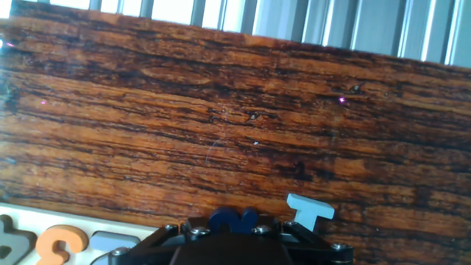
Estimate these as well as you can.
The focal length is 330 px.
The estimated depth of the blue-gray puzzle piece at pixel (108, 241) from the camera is 248 millimeters.
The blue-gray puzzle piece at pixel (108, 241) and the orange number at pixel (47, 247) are 45 millimeters apart.
